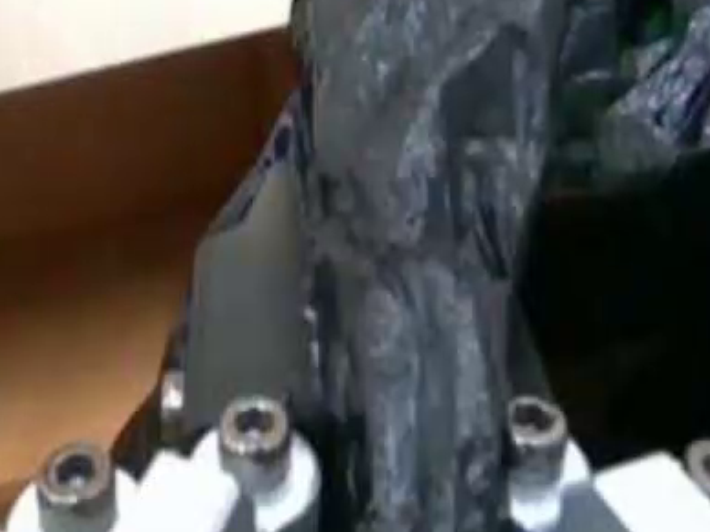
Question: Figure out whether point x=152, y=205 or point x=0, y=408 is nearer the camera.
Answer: Point x=0, y=408.

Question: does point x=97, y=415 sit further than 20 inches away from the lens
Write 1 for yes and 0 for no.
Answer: 1

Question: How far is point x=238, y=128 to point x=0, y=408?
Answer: 12.6 inches.

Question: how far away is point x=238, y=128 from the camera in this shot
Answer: 34.2 inches.

